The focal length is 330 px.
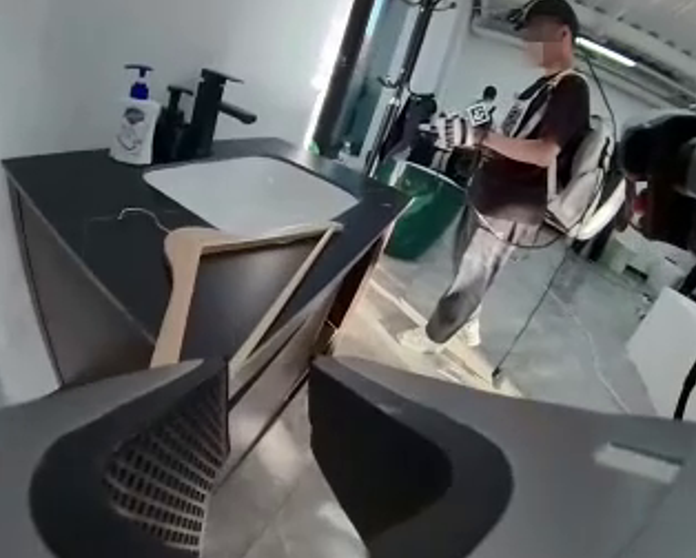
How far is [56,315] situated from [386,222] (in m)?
0.620

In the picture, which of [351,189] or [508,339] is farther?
[508,339]

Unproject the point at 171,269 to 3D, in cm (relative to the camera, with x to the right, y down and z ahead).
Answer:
(-17.3, -0.5, 30.5)

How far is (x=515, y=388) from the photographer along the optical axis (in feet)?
5.542

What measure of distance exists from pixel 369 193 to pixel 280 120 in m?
0.435

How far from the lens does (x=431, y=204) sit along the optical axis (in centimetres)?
209.7

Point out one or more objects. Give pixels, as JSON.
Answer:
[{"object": "hanger", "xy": [224, 304]}]

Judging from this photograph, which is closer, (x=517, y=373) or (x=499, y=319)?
(x=517, y=373)

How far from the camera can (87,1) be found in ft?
0.957

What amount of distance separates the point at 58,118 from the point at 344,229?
20.77 inches

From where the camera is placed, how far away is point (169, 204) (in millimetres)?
414

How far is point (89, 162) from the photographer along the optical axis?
0.415m

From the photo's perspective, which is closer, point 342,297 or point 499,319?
point 342,297

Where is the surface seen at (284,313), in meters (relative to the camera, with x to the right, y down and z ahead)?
(-0.063, 0.036, 0.342)

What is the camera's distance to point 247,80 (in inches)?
29.01

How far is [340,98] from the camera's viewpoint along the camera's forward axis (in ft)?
6.007

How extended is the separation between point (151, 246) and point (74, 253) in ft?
0.280

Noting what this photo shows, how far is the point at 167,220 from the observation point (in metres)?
0.381
